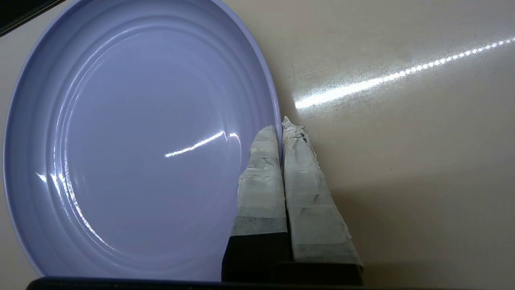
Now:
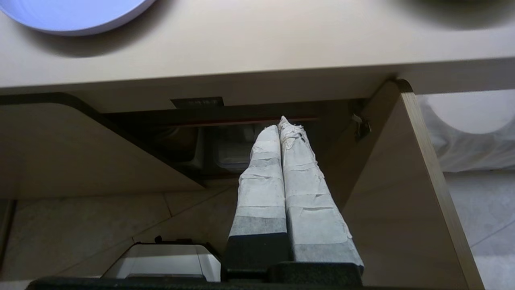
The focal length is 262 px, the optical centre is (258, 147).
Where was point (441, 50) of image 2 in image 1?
out of view
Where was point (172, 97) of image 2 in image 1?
out of view
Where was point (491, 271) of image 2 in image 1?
out of view
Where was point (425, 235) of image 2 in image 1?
out of view
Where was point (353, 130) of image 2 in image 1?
out of view
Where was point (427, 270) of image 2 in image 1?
out of view
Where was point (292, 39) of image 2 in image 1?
out of view
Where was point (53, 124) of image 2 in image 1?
out of view
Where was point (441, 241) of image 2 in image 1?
out of view
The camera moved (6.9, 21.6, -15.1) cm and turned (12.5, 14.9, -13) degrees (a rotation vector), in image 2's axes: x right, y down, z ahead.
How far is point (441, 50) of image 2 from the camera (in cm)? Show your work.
Match in image 1: out of view, so can't triangulate
Depth ≈ 26.4 cm
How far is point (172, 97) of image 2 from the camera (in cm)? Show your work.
Match in image 1: out of view, so can't triangulate
Depth ≈ 32.4 cm
